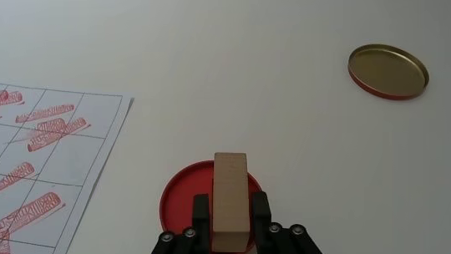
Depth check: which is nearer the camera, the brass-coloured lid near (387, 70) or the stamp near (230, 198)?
Pretty sure it's the stamp.
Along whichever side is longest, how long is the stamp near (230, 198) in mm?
I'd guess 50 millimetres.
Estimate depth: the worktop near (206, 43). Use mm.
It's about 311 millimetres away.
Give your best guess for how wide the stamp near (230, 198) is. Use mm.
Approximately 18 millimetres.
